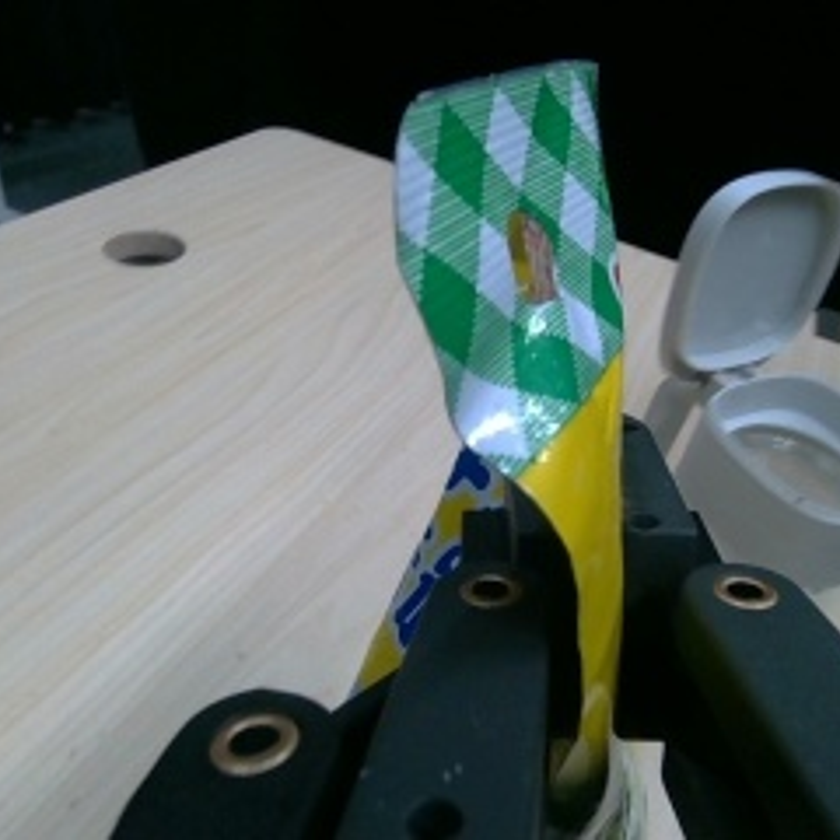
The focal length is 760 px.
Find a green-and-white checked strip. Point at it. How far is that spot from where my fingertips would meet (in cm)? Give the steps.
Where the fingertips would meet: pixel (569, 470), depth ≈ 11.4 cm
Green-and-white checked strip: pixel (505, 358), depth ≈ 7.1 cm
Forward = object depth − fingertip depth = 7.1 − 11.4 = -4.3 cm
Right of the fingertips ≈ -0.9 cm
Down from the fingertips ≈ -1.3 cm
Total distance = √(forward² + right² + down²) = √((-4.3)² + (-0.9)² + (-1.3)²) = 4.6 cm
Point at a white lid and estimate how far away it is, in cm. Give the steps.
Position in the image: (768, 232)
Edges: (710, 371), (796, 168)
Apparent size = √((796 − 710)² + (371 − 168)²) = 220 px
Real size ≈ 7.9 cm
Distance from the camera = focal length × real size / apparent size = 760 × 7.9 / 220 = 27.3 cm
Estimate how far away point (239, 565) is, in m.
0.32
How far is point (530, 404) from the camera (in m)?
0.07
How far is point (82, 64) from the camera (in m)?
2.27
